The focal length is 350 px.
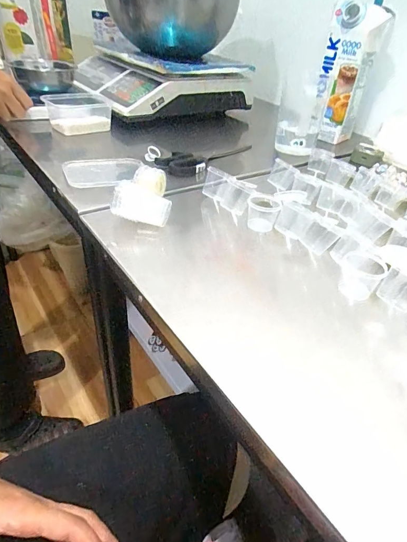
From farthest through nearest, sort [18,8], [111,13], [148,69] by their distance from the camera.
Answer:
[111,13] > [18,8] > [148,69]

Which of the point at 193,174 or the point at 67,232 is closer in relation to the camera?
the point at 193,174

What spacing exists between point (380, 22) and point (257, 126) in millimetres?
339

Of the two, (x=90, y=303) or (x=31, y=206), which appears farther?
(x=90, y=303)

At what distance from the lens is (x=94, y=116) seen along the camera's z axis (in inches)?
24.72

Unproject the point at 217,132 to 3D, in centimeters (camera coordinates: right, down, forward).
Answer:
(3.3, -33.1, 83.3)

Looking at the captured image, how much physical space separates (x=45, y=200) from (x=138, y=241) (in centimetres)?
86.4

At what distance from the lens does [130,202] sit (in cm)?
38.0

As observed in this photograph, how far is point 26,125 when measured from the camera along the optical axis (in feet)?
2.111

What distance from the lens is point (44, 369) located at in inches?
41.88

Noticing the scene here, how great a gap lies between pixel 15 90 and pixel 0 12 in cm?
37.8

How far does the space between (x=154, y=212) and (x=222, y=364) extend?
0.194 meters

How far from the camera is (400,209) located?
18.68 inches

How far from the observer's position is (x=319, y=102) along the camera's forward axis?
667 mm

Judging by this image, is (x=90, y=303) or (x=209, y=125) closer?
(x=209, y=125)

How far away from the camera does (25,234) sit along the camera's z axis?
1.166m

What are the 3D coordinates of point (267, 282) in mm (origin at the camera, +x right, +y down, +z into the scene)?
(74, 14, 400)

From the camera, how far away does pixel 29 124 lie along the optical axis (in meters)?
0.644

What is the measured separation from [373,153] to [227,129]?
36.5 cm

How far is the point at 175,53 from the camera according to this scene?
0.789 m

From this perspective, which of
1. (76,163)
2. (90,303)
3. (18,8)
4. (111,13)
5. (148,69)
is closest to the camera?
(76,163)

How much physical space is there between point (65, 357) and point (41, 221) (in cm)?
44.1

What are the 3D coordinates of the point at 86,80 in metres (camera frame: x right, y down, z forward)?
(-0.259, -0.421, 0.787)
